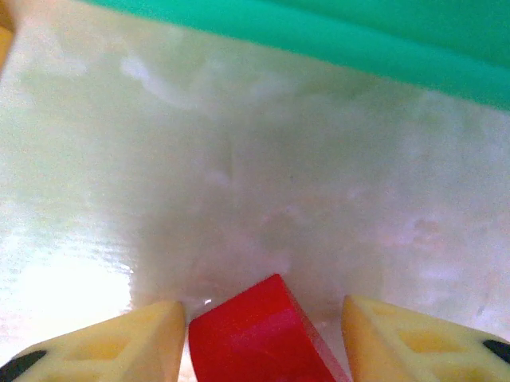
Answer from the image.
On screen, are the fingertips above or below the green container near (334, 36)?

below

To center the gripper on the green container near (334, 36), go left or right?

right

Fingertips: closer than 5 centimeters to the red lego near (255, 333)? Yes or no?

yes

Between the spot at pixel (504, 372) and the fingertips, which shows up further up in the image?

the fingertips

